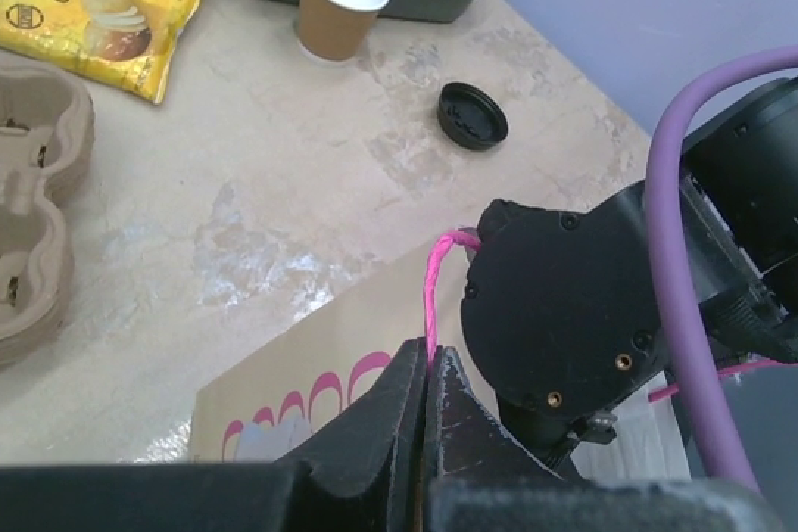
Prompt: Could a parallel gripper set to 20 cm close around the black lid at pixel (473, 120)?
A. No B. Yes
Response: B.

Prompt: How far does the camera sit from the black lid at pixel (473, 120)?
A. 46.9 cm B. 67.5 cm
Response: B.

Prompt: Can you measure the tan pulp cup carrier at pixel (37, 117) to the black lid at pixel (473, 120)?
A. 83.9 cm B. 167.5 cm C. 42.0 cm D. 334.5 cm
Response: C.

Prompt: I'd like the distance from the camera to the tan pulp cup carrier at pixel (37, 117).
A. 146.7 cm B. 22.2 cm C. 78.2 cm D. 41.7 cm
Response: D.

